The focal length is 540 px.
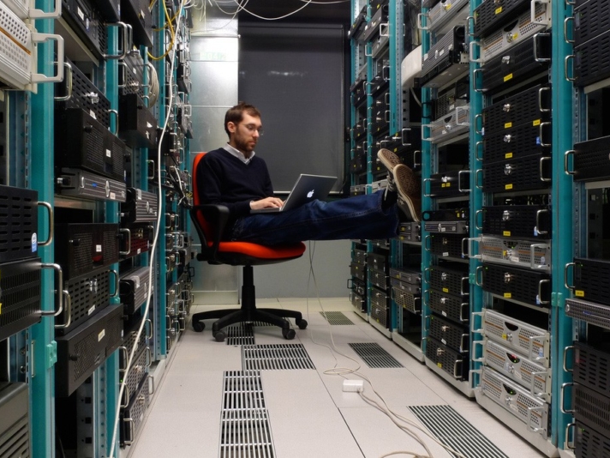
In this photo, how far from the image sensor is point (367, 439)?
1727 mm

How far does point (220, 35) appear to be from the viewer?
4.41 metres

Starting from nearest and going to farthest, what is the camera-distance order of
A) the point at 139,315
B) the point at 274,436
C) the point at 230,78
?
the point at 274,436 < the point at 139,315 < the point at 230,78

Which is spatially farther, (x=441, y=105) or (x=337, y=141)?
(x=337, y=141)

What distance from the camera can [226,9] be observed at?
4441 mm

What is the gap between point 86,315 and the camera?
1.27m

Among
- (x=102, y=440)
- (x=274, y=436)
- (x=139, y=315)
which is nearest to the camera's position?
(x=102, y=440)

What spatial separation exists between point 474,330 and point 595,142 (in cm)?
90

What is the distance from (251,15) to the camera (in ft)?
15.4

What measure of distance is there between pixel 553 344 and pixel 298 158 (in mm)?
3483

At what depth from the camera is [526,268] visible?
1.77 m

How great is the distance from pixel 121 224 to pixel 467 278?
4.32ft

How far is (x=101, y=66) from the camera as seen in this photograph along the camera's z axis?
1.58 m

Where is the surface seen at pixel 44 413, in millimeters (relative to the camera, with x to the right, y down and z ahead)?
(-487, 346, 1004)

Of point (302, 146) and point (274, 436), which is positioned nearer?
point (274, 436)

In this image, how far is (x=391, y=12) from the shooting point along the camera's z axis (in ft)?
10.3

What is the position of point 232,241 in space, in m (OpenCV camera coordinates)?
(-0.41, 0.07, 3.03)

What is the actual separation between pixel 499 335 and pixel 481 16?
1173mm

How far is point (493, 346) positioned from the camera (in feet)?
6.41

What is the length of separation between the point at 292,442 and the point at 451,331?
36.0 inches

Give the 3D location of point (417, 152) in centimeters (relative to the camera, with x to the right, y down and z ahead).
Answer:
(56, -38, 269)

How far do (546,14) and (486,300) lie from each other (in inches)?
40.4

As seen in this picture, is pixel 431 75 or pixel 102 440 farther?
pixel 431 75
